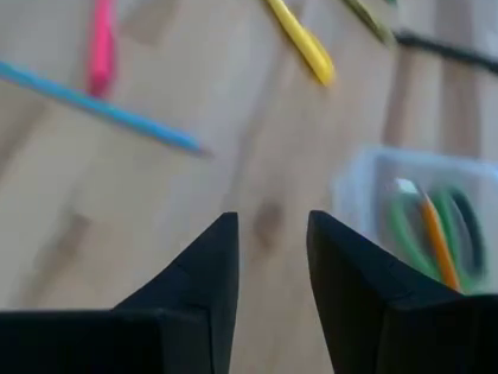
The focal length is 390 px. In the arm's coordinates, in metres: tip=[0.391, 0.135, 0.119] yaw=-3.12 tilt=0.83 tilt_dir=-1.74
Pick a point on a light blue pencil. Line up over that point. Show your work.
Light blue pencil: at (173, 137)
Spot straight below the gripper: (207, 291)
Offset right in the image ≈ -0.026 m
Offset up in the image ≈ 0.095 m
Image right, in the arm's axes = (cos(yaw), sin(yaw)) = (cos(-3.12), sin(-3.12)) = (-1.000, -0.022)
Image up, in the arm's axes = (-sin(yaw), cos(yaw)) = (0.022, -1.000)
Move = offset right × image right + offset up × image up = -0.026 × (-1.000, -0.022) + 0.095 × (0.022, -1.000) = (0.028, -0.094) m
New position = tip + move = (0.391, 0.135) + (0.028, -0.094) = (0.419, 0.041) m
Distance to move = √(0.028² + (-0.094)²) = 0.098 m
Lined up before the move (within 0.02 m)? 0.098 ≥ 0.02, so no
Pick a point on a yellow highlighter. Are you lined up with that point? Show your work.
Yellow highlighter: at (311, 48)
Spot straight below the gripper: (207, 291)
Offset right in the image ≈ 0.073 m
Offset up in the image ≈ 0.181 m
Image right, in the arm's axes = (cos(yaw), sin(yaw)) = (cos(-3.12), sin(-3.12)) = (-1.000, -0.022)
Image up, in the arm's axes = (-sin(yaw), cos(yaw)) = (0.022, -1.000)
Move = offset right × image right + offset up × image up = 0.073 × (-1.000, -0.022) + 0.181 × (0.022, -1.000) = (-0.069, -0.183) m
New position = tip + move = (0.391, 0.135) + (-0.069, -0.183) = (0.322, -0.048) m
Distance to move = √((-0.069)² + (-0.183)²) = 0.196 m
Lined up (within 0.02 m)? 0.196 ≥ 0.02, so no
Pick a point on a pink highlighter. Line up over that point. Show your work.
Pink highlighter: at (102, 64)
Spot straight below the gripper: (207, 291)
Offset right in the image ≈ -0.076 m
Offset up in the image ≈ 0.137 m
Image right, in the arm's axes = (cos(yaw), sin(yaw)) = (cos(-3.12), sin(-3.12)) = (-1.000, -0.022)
Image up, in the arm's axes = (-sin(yaw), cos(yaw)) = (0.022, -1.000)
Move = offset right × image right + offset up × image up = -0.076 × (-1.000, -0.022) + 0.137 × (0.022, -1.000) = (0.079, -0.135) m
New position = tip + move = (0.391, 0.135) + (0.079, -0.135) = (0.470, 0.000) m
Distance to move = √(0.079² + (-0.135)²) = 0.156 m
Lined up before the move (within 0.02 m)? 0.156 ≥ 0.02, so no
